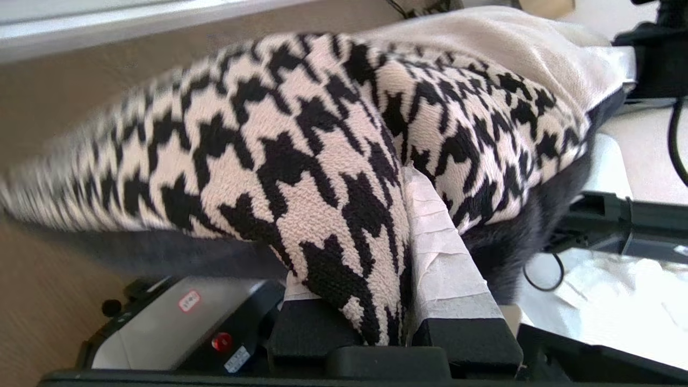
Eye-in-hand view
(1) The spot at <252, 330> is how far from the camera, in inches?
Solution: about 23.0 in
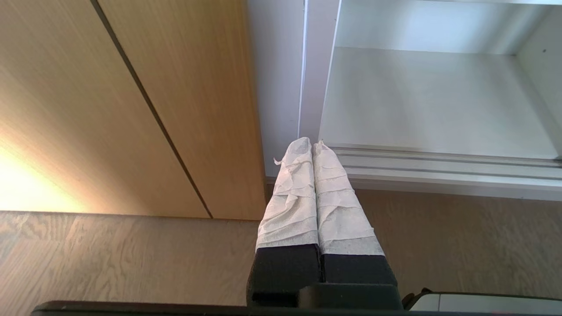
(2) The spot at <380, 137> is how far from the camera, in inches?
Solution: about 35.1 in
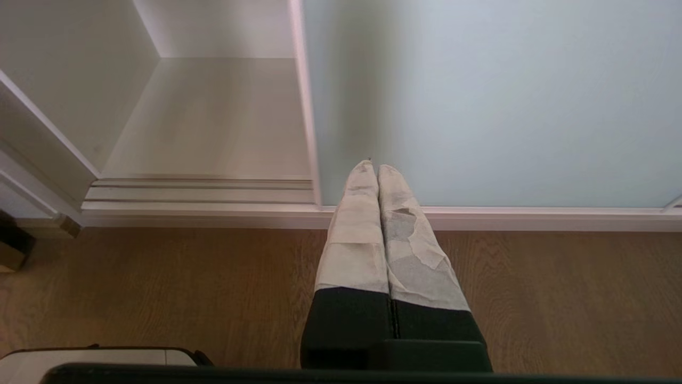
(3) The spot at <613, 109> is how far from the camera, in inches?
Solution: about 22.2 in
